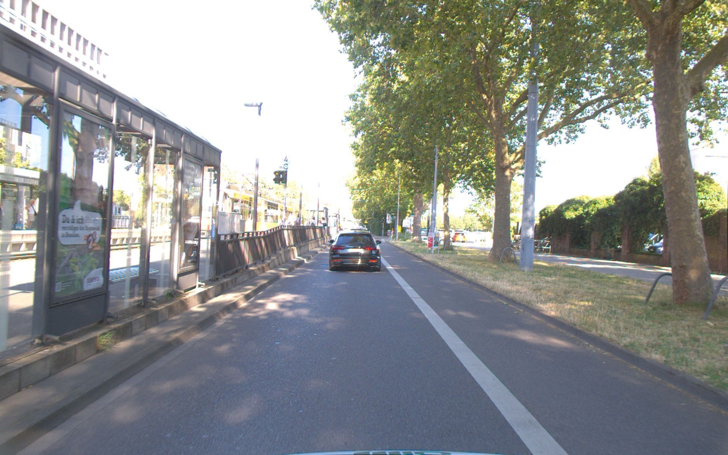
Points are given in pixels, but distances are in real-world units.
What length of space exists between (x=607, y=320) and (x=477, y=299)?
406cm

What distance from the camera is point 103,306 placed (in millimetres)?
6855

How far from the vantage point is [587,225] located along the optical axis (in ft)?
131

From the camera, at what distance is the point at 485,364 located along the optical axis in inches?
270

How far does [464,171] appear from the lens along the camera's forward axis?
39.8m

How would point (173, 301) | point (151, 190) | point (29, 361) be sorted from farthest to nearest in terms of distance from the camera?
point (173, 301) → point (151, 190) → point (29, 361)

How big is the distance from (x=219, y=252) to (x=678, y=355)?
8793 mm

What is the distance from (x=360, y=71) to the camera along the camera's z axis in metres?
12.4

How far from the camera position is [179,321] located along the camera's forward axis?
8.66m

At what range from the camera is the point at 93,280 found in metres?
6.72

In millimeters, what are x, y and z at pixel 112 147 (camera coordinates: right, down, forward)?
(-2932, -827, 6965)

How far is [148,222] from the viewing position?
833cm

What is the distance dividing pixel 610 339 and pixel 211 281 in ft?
25.1

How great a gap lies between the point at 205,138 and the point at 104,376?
7277mm

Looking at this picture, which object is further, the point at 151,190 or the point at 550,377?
the point at 151,190

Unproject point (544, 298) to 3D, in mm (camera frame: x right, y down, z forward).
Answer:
(3645, 1479, 12778)

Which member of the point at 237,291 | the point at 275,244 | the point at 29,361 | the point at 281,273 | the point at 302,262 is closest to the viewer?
the point at 29,361

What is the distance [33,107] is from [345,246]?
13.4 metres

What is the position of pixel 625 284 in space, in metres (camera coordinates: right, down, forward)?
(7.24, 1.63, 17.38)

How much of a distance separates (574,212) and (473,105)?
14494mm

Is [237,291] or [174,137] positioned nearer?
[174,137]

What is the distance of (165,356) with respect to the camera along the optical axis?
702cm

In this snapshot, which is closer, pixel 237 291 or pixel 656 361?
pixel 656 361
